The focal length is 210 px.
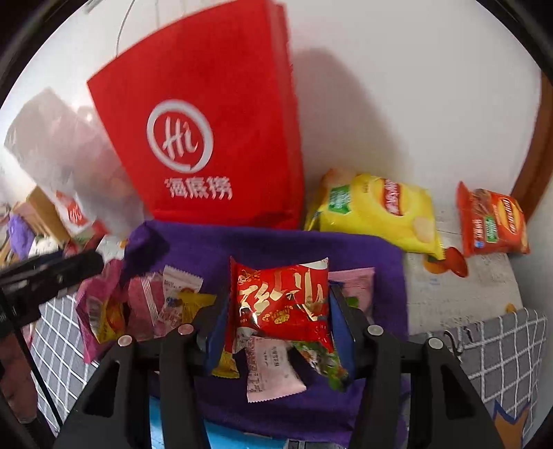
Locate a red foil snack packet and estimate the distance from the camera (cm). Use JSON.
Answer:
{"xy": [282, 301], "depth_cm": 9.9}

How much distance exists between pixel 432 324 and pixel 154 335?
0.299 meters

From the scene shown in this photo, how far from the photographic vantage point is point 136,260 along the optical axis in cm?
24.4

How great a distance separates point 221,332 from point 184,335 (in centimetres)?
1.7

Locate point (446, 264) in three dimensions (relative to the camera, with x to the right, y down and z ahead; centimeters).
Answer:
(22.7, 4.0, 22.7)

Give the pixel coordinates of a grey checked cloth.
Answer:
(501, 345)

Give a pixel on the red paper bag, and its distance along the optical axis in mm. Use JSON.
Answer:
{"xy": [207, 138], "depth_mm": 176}

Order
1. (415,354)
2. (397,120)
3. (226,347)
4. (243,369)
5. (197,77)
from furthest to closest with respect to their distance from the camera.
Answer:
(397,120), (243,369), (197,77), (226,347), (415,354)

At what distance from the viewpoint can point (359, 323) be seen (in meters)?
0.080

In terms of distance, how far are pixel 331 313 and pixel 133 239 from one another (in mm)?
286

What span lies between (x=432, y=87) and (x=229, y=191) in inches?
12.16

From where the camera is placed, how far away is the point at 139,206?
0.292m

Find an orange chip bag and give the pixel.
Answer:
(491, 225)

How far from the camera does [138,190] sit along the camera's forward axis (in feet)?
0.829

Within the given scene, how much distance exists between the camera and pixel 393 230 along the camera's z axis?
0.231 meters

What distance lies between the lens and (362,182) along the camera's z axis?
0.872ft

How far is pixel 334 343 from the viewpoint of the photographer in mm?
93

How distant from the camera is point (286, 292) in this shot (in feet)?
0.336

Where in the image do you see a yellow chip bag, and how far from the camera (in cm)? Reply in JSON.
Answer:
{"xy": [377, 211], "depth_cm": 24.2}

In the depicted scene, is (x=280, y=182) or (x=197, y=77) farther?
(x=280, y=182)

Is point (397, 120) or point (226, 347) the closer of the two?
point (226, 347)

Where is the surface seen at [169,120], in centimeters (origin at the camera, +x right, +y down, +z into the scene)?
(-10.9, -11.2, 16.4)
